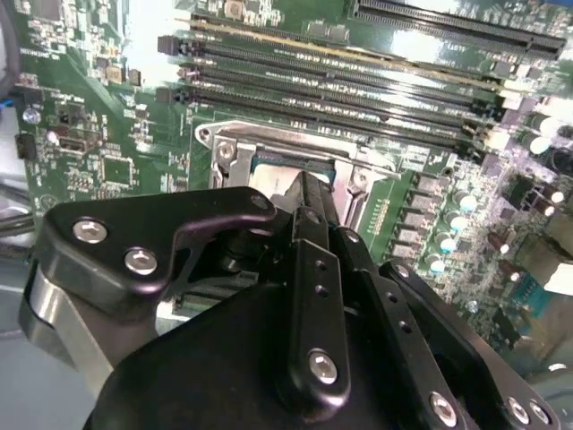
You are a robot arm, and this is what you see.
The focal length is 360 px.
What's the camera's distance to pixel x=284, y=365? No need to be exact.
approx. 6 centimetres
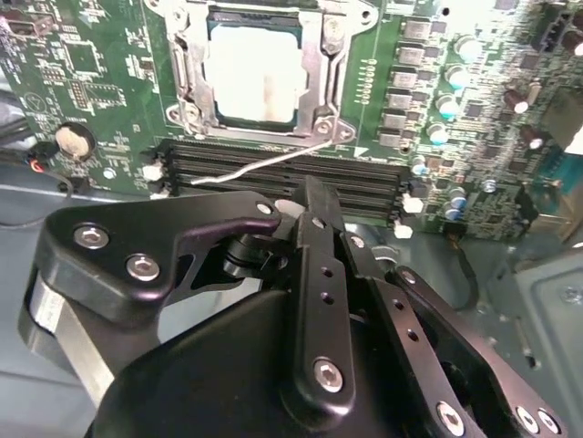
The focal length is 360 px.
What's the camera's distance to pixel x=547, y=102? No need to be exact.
approx. 17 centimetres
